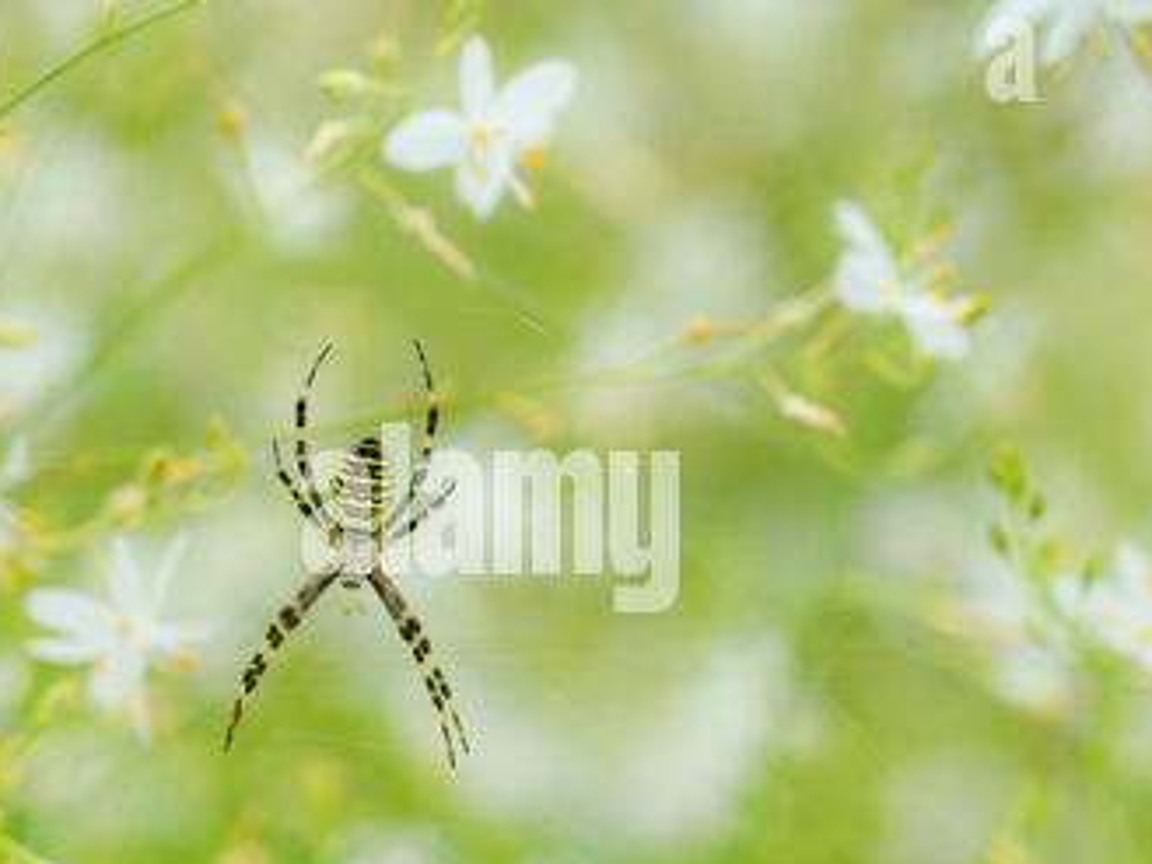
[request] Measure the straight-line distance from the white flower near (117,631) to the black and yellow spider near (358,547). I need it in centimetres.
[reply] about 3.6 cm
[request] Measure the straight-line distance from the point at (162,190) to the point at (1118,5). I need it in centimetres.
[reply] about 19.2 cm
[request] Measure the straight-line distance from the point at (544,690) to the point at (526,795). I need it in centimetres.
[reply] about 1.8 cm
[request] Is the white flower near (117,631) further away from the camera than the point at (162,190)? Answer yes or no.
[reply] no
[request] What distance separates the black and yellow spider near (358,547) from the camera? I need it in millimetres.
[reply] about 291 mm
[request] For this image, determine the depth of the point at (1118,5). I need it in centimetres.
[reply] about 26.9 cm
